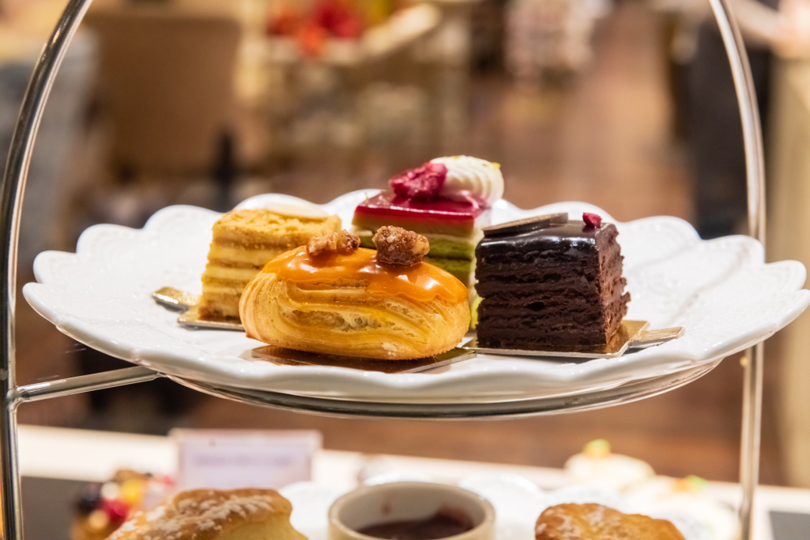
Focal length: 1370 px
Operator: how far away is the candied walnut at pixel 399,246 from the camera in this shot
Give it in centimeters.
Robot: 39.5 cm
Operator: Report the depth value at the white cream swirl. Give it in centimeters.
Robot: 45.9 cm
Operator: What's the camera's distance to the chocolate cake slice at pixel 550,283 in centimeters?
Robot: 42.4 cm
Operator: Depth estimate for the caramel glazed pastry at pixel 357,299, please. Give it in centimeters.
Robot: 39.5 cm
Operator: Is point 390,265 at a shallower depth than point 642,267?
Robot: Yes
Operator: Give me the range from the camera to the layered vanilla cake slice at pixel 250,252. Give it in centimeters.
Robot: 45.1 cm
